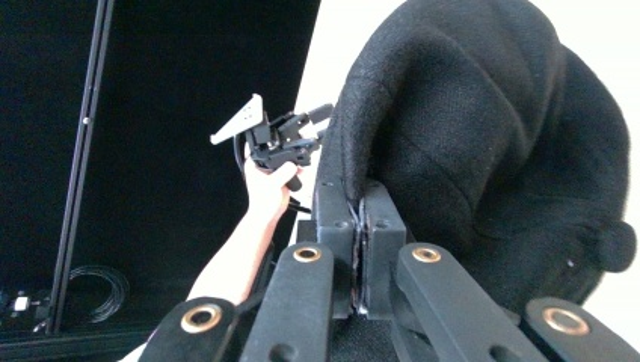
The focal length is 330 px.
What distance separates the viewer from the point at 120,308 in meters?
1.290

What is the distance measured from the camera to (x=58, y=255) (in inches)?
42.48

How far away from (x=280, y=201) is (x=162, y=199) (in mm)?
904

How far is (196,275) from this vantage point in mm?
1406

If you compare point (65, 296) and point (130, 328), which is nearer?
point (65, 296)

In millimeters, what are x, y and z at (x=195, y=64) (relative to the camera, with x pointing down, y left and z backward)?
(-403, 428, -1128)

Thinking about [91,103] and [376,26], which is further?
[91,103]

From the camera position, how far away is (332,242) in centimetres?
8.5

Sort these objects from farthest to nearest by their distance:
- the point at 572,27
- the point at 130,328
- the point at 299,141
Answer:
the point at 130,328
the point at 299,141
the point at 572,27

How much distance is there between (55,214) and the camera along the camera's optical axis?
1.068m

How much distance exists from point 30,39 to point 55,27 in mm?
69

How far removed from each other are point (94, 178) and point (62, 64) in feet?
1.197

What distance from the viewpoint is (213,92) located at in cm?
118.8

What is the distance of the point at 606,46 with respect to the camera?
0.245 meters

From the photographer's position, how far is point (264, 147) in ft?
1.536

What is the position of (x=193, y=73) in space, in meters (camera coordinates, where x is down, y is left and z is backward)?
(-0.374, 0.436, -1.136)

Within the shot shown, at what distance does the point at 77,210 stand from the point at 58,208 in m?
0.068

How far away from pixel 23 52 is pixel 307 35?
887mm

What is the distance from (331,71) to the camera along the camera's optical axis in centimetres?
59.4

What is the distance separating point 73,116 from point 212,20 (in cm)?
53.6

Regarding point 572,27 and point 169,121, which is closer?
point 572,27

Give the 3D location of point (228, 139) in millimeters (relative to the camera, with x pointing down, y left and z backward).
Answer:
(-160, 352, -1275)

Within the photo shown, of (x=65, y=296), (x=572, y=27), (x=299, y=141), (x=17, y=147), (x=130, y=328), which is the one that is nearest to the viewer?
(x=572, y=27)
